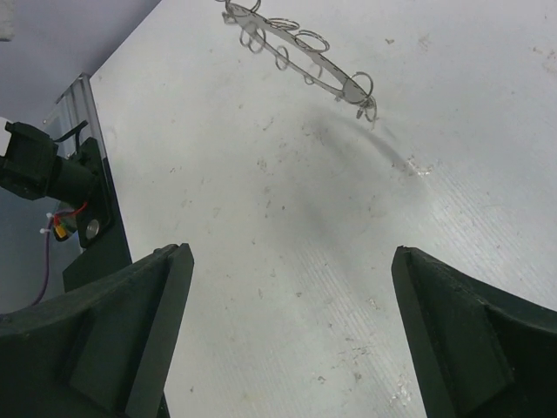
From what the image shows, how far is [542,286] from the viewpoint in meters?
0.259

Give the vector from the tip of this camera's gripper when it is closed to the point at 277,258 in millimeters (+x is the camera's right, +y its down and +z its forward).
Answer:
(-6, 32, 241)

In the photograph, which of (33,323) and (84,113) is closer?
(33,323)

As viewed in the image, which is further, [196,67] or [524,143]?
[196,67]

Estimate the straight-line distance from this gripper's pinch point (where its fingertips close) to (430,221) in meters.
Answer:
0.209

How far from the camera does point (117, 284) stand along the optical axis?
101 mm

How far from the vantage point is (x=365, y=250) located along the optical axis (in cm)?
34.0

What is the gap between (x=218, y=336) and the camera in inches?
15.72

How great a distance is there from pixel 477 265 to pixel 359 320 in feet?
0.349

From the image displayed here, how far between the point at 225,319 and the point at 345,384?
0.146 m

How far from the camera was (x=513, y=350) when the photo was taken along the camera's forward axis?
6.6 centimetres

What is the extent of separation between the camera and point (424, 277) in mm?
114

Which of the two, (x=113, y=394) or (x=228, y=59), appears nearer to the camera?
(x=113, y=394)

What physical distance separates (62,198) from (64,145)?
0.606 ft

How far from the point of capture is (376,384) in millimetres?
300

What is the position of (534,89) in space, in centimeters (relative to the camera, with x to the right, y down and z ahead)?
(21.5, -10.0, 30.3)

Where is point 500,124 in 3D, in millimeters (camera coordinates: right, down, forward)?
(189, -71, 309)

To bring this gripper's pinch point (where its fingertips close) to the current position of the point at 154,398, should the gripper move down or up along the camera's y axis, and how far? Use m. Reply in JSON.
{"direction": "down", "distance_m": 0.039}

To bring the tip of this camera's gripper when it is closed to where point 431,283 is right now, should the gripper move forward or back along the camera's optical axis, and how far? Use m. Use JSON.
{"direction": "back", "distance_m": 0.042}

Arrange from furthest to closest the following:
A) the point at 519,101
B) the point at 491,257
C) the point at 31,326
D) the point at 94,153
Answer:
the point at 94,153, the point at 519,101, the point at 491,257, the point at 31,326

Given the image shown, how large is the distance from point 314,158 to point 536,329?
1.142ft

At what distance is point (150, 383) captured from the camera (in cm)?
11.2

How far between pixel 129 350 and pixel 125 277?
0.019m

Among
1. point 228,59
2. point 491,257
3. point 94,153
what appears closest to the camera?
point 491,257

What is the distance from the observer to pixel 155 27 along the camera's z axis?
0.681 m

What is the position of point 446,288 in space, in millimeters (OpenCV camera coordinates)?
(44, 21, 96)

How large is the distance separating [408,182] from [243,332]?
0.719ft
